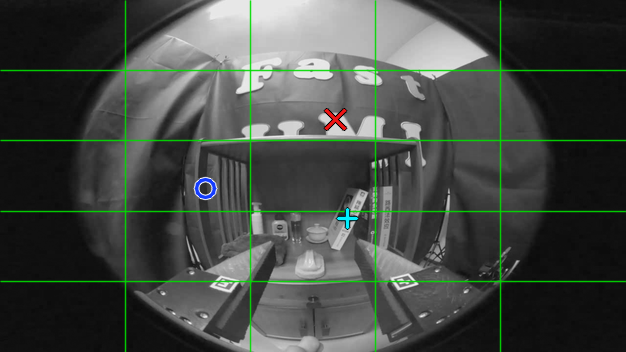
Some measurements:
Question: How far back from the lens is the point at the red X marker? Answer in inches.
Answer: 29.6 inches

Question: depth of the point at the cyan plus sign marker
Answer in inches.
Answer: 20.0 inches

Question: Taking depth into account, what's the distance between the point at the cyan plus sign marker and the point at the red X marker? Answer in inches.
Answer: 22.0 inches

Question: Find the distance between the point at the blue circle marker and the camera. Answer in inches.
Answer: 13.0 inches

